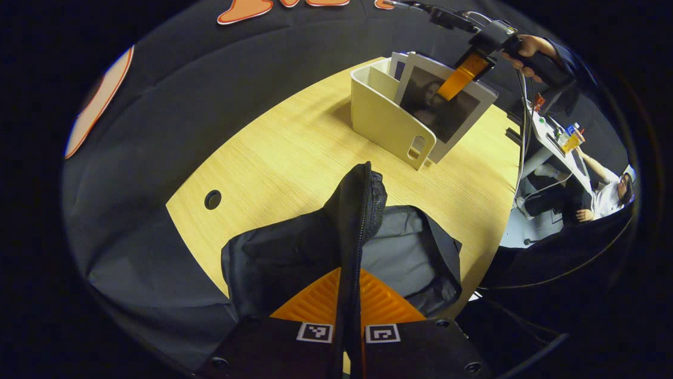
**Question:** Determine whether the spot at pixel [370, 262] is located at a distance greater than 72 centimetres from the camera. Answer yes or no.
**Answer:** No

**Question:** Determine whether the spot at pixel [448, 200] is located at a distance greater than 20 centimetres from the camera. Answer yes or no.
**Answer:** Yes

**Question:** Determine whether the spot at pixel [465, 162] is located at a distance greater than 100 centimetres from the camera. Answer yes or no.
**Answer:** No

**Question:** Determine whether the spot at pixel [293, 125] is located at a distance greater than 90 centimetres from the camera. Answer yes or no.
**Answer:** No

**Question:** Determine whether the spot at pixel [286, 289] is located at a distance greater than 15 centimetres from the camera. Answer yes or no.
**Answer:** Yes

**Question:** Determine whether the spot at pixel [377, 133] is located at a distance greater than 20 centimetres from the camera. Answer yes or no.
**Answer:** Yes

